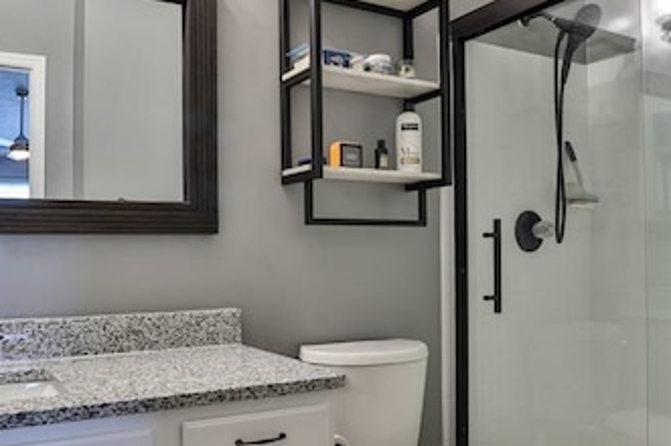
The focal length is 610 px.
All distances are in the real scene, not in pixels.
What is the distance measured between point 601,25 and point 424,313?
1185 mm

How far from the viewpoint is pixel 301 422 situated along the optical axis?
4.34ft

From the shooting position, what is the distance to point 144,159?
1.73 m

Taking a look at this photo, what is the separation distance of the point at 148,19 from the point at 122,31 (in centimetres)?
9

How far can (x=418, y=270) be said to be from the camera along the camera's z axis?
91.2 inches

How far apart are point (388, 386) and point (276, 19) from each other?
121cm

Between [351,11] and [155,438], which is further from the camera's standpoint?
[351,11]

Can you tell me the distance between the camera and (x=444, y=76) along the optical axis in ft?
7.18

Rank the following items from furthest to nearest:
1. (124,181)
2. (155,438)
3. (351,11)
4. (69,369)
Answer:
(351,11)
(124,181)
(69,369)
(155,438)

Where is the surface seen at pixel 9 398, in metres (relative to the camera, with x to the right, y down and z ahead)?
(-0.71, 0.38, 1.24)

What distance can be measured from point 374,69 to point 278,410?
1207mm

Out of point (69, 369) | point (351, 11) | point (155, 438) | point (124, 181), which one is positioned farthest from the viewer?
point (351, 11)

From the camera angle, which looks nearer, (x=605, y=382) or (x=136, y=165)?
(x=136, y=165)

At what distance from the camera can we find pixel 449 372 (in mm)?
2404

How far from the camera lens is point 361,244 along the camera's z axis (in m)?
2.16

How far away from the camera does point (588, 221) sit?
251 cm

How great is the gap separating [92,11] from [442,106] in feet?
3.84

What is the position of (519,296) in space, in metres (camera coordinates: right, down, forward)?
(0.70, 0.29, 2.49)

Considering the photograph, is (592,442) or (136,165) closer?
(136,165)

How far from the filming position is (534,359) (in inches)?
98.0

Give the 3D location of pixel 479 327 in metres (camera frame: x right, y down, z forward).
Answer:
(0.54, 0.41, 2.44)

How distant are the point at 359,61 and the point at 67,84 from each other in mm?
925

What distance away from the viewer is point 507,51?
8.15ft
